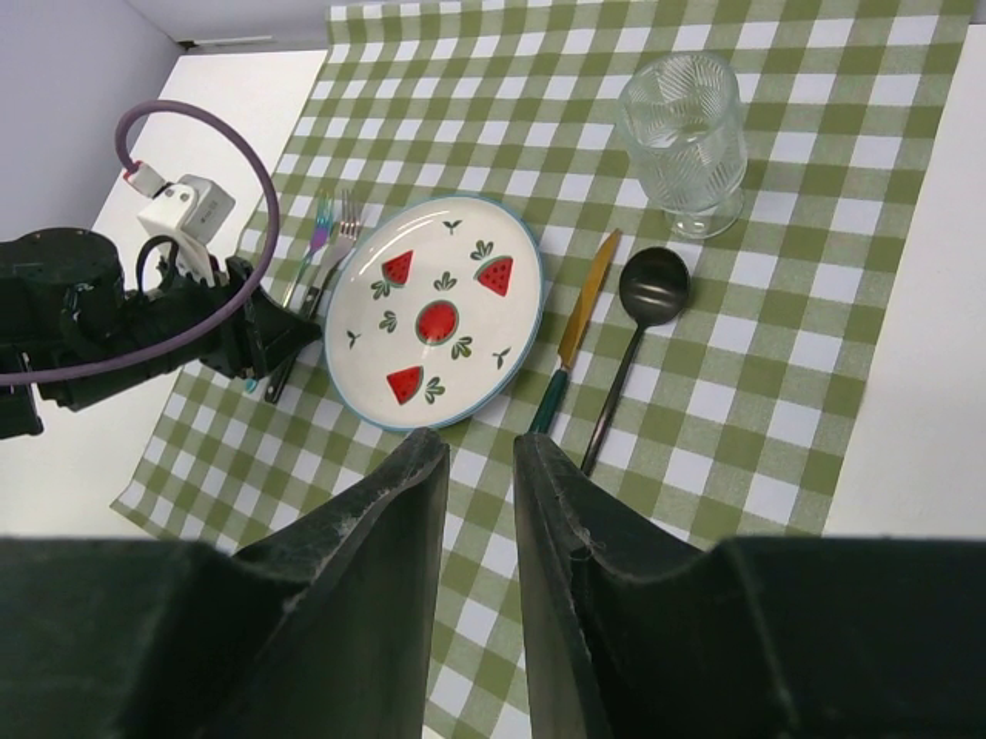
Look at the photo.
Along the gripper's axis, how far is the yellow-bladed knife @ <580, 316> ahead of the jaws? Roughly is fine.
around 23 cm
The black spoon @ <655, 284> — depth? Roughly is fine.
around 41 cm
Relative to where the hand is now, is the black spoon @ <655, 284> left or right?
right
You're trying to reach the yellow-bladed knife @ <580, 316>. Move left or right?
right
